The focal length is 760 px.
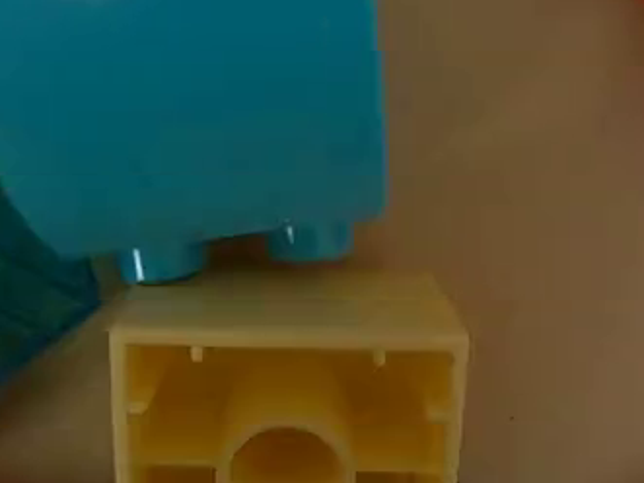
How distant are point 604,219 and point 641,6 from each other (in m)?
0.024

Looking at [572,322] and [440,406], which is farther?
[572,322]

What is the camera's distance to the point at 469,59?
85mm

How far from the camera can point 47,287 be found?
0.074m

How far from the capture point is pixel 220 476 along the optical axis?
69mm

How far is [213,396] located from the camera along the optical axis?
0.076 metres

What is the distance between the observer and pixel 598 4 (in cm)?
8.3

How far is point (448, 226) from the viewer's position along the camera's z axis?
8.9 centimetres

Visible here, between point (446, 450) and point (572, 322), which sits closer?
point (446, 450)

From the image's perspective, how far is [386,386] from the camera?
0.252ft

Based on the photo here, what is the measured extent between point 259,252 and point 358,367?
20 millimetres

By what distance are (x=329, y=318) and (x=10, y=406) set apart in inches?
1.86

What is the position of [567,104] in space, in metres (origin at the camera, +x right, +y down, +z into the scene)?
(0.027, -0.015, 0.086)

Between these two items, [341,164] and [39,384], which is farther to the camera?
[39,384]

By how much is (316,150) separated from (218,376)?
28 mm

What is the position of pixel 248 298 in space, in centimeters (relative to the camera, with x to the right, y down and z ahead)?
(-0.8, 0.6, 7.7)

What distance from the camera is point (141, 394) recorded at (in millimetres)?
72

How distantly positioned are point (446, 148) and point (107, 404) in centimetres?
5.2

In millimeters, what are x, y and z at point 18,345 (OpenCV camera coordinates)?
(-31, 11, 76)

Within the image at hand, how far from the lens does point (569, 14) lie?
8.4cm
